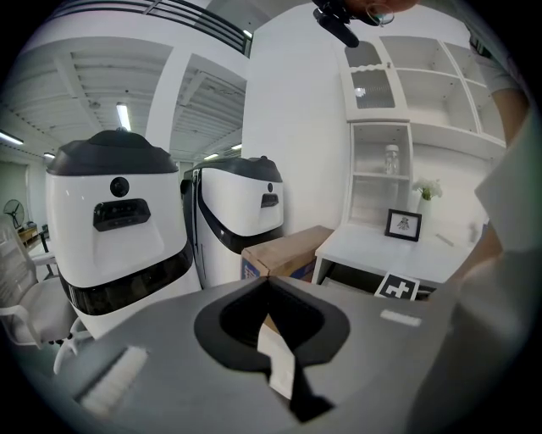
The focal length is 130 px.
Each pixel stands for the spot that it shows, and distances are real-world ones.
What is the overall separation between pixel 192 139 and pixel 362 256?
192.47 inches

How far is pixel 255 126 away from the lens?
1.185 metres

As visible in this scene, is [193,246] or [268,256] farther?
[193,246]

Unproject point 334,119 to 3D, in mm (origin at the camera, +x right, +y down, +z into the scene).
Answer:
(448, -647, 695)

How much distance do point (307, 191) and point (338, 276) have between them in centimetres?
62.1

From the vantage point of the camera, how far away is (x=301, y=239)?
59.1 cm

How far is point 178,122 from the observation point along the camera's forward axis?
7.653 ft

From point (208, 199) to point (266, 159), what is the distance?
0.381m

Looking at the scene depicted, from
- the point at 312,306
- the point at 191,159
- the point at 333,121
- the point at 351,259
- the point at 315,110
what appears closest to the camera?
the point at 312,306

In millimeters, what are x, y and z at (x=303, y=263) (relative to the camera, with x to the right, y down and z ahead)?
(137, 186, 466)

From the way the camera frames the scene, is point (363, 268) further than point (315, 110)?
No

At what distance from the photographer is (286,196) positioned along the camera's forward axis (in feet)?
3.419

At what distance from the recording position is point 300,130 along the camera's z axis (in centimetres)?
87.3

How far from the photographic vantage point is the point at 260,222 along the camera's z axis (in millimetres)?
667

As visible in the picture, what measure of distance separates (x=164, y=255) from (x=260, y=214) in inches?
18.14

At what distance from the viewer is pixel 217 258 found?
61.1 centimetres

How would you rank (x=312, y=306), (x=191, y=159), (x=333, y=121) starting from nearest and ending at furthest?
(x=312, y=306) → (x=333, y=121) → (x=191, y=159)

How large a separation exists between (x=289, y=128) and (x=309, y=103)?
25.6 centimetres

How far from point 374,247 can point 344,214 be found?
260 millimetres

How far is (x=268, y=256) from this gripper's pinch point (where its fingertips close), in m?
0.320

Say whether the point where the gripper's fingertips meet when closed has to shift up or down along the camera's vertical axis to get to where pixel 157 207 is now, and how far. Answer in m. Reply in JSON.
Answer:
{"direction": "up", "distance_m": 0.078}

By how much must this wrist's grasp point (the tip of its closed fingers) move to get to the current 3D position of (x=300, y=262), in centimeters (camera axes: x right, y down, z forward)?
(11.1, 12.3, 34.2)

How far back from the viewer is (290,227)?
3.431 ft

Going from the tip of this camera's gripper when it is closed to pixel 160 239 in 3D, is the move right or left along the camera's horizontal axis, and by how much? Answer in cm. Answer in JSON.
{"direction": "left", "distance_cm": 36.2}

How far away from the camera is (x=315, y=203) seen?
0.881 metres

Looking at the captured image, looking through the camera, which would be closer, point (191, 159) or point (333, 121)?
point (333, 121)

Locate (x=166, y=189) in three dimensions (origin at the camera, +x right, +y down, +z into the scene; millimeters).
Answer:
(-342, -86, 360)
